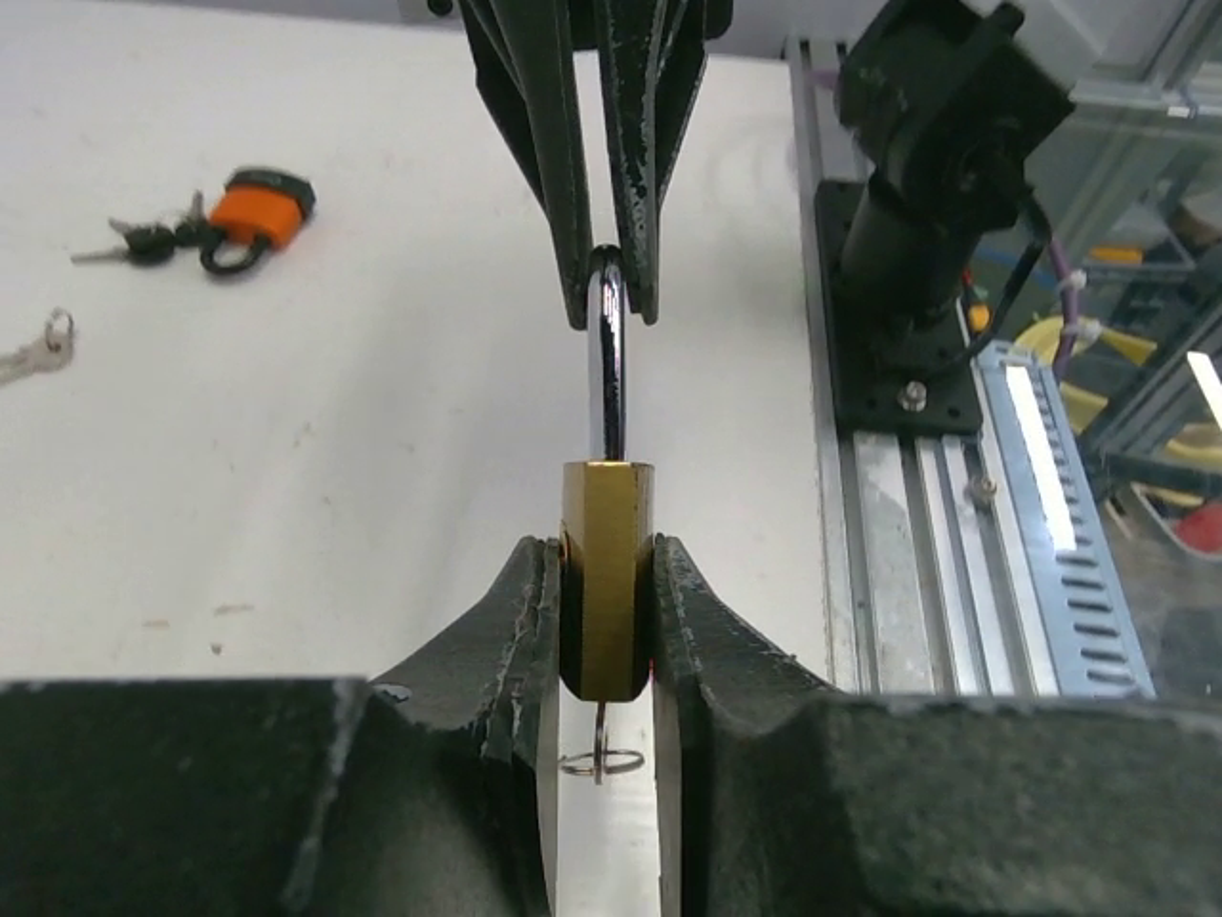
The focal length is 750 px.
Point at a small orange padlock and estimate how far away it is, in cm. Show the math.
Location: (264, 205)
Endpoints: (217, 205), (288, 242)
Size in the image = sqrt((288 - 217)^2 + (242 - 205)^2) = 80 px
Physical size ≈ 4.2 cm
Distance from the camera = focal length * physical size / size in the image = 750 * 4.2 / 80 = 39.4 cm
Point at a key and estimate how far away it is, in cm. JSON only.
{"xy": [146, 247], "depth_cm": 39.6}
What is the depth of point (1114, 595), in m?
0.311
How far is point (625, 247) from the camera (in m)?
0.135
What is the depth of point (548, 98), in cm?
12.6
